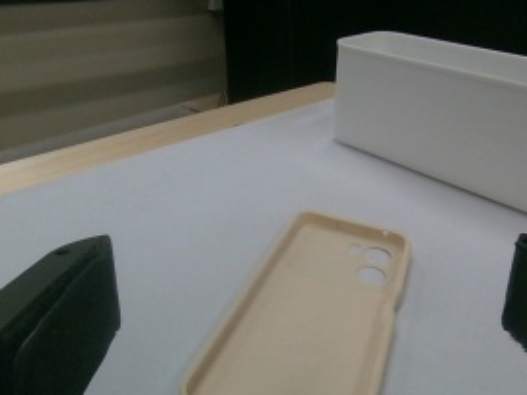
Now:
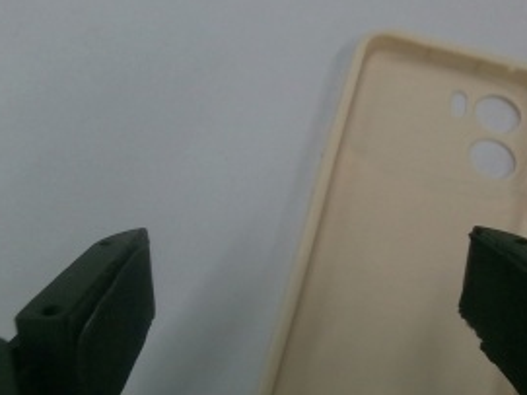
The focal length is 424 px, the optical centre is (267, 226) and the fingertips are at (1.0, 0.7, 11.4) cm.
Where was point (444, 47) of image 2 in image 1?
[345, 221]
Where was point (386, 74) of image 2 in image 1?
[310, 234]
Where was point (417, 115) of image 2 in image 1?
[326, 252]
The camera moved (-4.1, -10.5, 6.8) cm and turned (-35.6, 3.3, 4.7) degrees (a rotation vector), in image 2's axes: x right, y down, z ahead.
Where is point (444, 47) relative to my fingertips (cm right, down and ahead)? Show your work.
In image 1: (345, 221)
Lens distortion: small
Without the rotation = (345, 221) rotated by (35.6, -3.3, -4.7) degrees = (321, -91)
Disparity in y = -91 - 47 = -138 px
Pixels from centre = -91 - 226 = -317 px
Depth = (focal length × move down - pixels from centre × move ahead) / disparity = (424 × (-10.5) - (-317) × 6.8) / (-138) = (-4452 - (-2155.6)) / (-138) = -2296.4 / (-138) = 16.6 cm
Right of the camera = (x - centre x) × depth / focal length = (444 - 267) × 16.6 / 424 = 6.9 cm
Down from the camera = (y - centre y) × depth / focal length = (47 - 226) × 16.6 / 424 = -7.0 cm
From the fingertips = (right, down, depth) - fingertips = (6.9, -7.0, 16.6) - (1.0, 0.7, 11.4) = (5.9, -7.7, 5.2) cm
Would closing now pinch that exact spot? no
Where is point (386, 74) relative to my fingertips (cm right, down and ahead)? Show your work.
In image 1: (310, 234)
Lens distortion: small
Without the rotation = (310, 234) rotated by (35.6, -3.3, -4.7) degrees = (279, -68)
Disparity in y = -68 - 74 = -142 px
Pixels from centre = -68 - 226 = -294 px
Depth = (focal length × move down - pixels from centre × move ahead) / disparity = (424 × (-10.5) - (-294) × 6.8) / (-142) = (-4452 - (-1999.2)) / (-142) = -2452.8 / (-142) = 17.3 cm
Right of the camera = (x - centre x) × depth / focal length = (386 - 267) × 17.3 / 424 = 4.9 cm
Down from the camera = (y - centre y) × depth / focal length = (74 - 226) × 17.3 / 424 = -6.2 cm
From the fingertips = (right, down, depth) - fingertips = (4.9, -6.2, 17.3) - (1.0, 0.7, 11.4) = (3.9, -6.9, 5.9) cm
Would closing now pinch that exact spot? no
